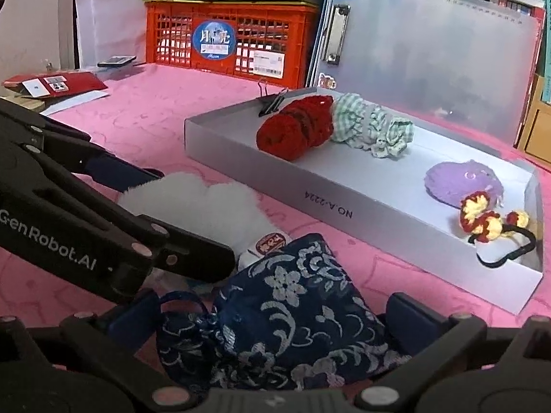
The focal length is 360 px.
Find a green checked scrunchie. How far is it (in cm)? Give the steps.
Pixel: (367, 126)
Opposite edges: (362, 149), (378, 105)
Size in the image = √((378 - 362)² + (149 - 105)²) = 47 px
Physical size ≈ 4.9 cm
Depth = focal length · physical size / size in the image = 360 · 4.9 / 47 = 37.5 cm
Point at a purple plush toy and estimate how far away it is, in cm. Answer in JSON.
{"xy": [449, 182], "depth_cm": 27.3}
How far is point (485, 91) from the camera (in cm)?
44.2
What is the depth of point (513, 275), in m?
0.175
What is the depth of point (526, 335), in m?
0.068
